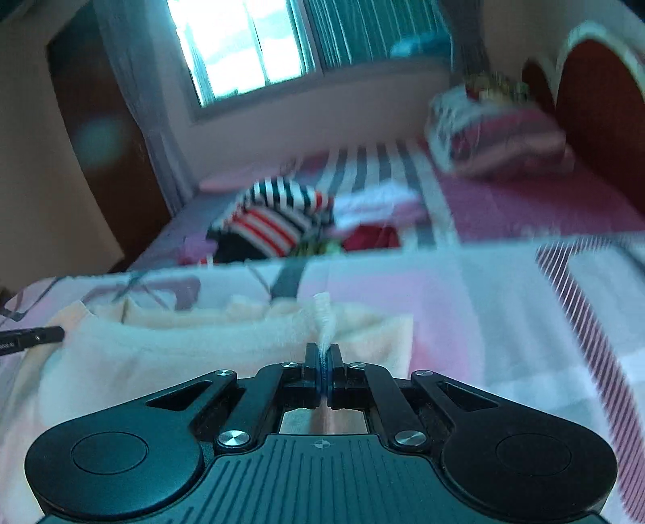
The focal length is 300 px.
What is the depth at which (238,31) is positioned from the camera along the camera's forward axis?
1.280 m

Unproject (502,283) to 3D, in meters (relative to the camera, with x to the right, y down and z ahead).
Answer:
(0.129, 0.002, 0.189)

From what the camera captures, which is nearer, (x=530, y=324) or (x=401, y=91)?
(x=530, y=324)

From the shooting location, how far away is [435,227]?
75.3 cm

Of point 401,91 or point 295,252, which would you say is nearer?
point 295,252

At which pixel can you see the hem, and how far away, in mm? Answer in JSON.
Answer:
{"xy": [403, 335], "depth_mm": 165}

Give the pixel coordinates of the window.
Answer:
(242, 53)

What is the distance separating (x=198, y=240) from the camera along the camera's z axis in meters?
0.918

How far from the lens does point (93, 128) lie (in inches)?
58.17

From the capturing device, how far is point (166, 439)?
0.052 m

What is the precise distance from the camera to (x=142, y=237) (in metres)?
2.018

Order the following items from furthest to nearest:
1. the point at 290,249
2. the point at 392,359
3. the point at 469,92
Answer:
the point at 469,92 → the point at 290,249 → the point at 392,359

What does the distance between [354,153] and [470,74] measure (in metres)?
0.784

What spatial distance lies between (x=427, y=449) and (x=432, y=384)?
2.9 centimetres

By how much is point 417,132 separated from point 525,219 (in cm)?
99.1

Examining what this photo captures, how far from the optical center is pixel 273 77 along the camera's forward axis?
147.0 centimetres

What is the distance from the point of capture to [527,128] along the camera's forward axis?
74.5 centimetres

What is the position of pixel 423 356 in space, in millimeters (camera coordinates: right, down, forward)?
(57, 43, 161)

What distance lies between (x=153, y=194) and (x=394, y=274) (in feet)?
6.771
